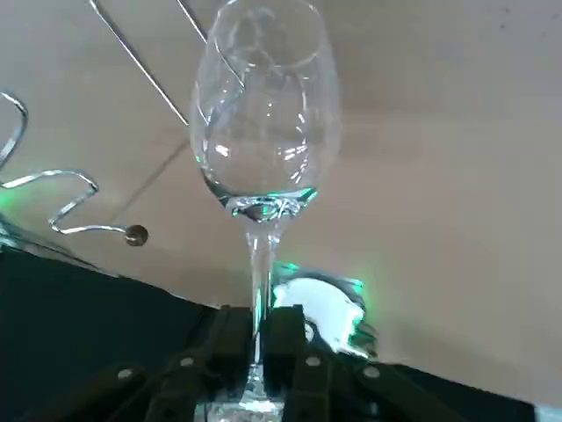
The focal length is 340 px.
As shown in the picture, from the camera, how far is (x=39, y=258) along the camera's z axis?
114.0 cm

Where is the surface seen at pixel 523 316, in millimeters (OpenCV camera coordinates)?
(399, 169, 560)

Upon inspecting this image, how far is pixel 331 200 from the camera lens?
0.532 meters

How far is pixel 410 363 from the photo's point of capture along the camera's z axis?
0.785m

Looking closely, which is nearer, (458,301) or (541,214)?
(541,214)

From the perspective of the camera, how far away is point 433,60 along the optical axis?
13.83 inches

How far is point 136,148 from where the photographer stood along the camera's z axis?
0.600m

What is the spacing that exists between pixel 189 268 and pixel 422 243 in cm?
55.0

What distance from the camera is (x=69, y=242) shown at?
968 millimetres

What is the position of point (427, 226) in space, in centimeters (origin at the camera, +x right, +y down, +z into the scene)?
(21.2, 1.7, 50.2)

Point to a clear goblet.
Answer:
(263, 115)

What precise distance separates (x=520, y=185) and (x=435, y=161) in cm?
10.3

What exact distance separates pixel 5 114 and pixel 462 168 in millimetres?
817

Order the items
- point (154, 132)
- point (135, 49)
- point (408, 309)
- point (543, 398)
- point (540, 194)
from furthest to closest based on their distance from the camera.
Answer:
point (543, 398)
point (408, 309)
point (154, 132)
point (135, 49)
point (540, 194)

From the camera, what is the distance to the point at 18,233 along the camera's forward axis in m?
1.040

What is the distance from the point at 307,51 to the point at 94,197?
62.0 cm

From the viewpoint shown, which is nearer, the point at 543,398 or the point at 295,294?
the point at 295,294

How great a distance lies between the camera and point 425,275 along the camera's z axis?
1.878 ft
